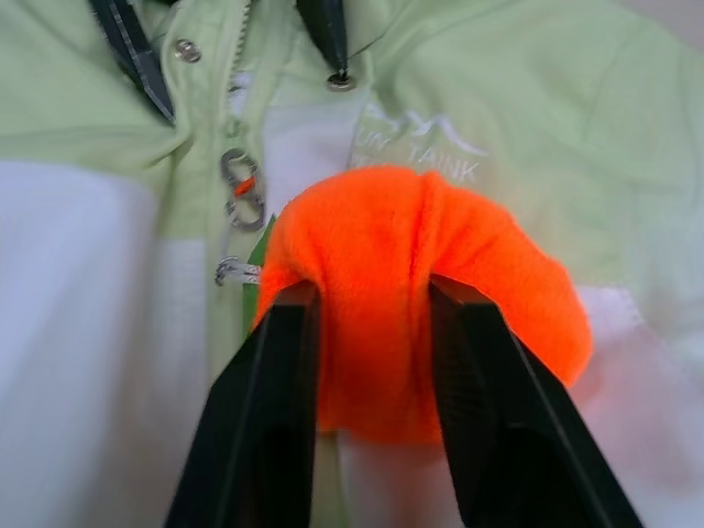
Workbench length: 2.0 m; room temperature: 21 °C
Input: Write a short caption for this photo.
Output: Gripper holding soft orange fabric over a jacket
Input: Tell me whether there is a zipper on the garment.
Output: Yes, there is
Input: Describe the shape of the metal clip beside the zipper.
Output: Like a figure eight
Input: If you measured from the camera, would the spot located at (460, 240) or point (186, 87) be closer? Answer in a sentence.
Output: The closer one is the spot located at (460, 240).
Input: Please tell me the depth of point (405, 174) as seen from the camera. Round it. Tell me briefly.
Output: 0.10 m or so.
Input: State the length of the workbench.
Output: 2.0 m
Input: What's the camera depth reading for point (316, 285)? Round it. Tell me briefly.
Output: 0.09 m.
